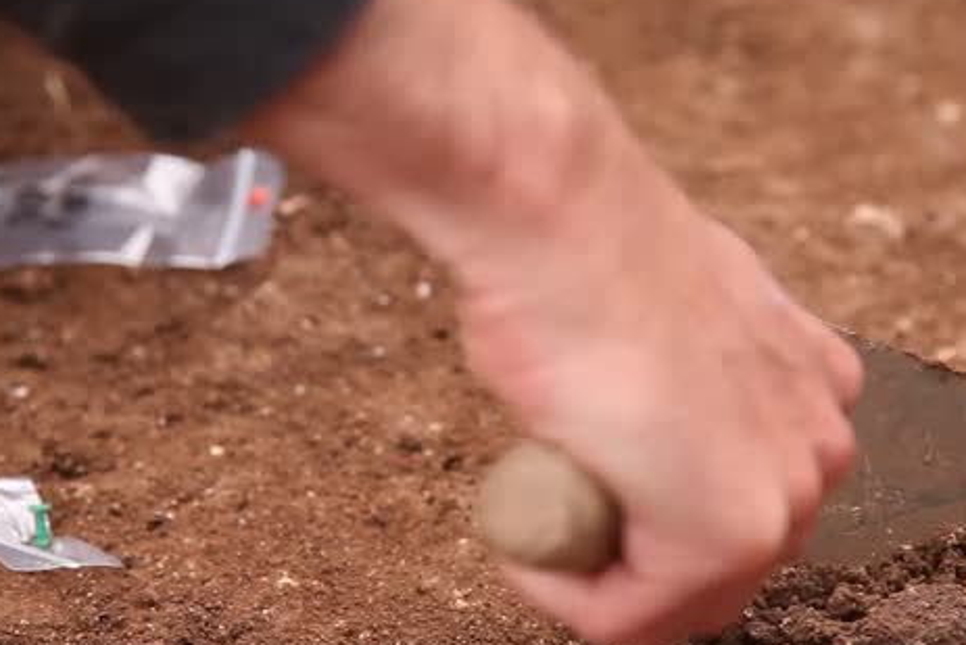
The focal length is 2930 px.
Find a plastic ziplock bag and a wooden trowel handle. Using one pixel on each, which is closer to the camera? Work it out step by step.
Plastic ziplock bag: pixel (86, 211), depth ≈ 99.6 cm
Wooden trowel handle: pixel (547, 512), depth ≈ 57.2 cm
Comparison: 57.2 < 99.6
Closer: wooden trowel handle
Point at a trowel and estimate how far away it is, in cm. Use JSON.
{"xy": [891, 479], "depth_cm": 77.6}
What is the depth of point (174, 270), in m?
0.96
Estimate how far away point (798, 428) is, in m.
0.58
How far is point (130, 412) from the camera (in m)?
0.88
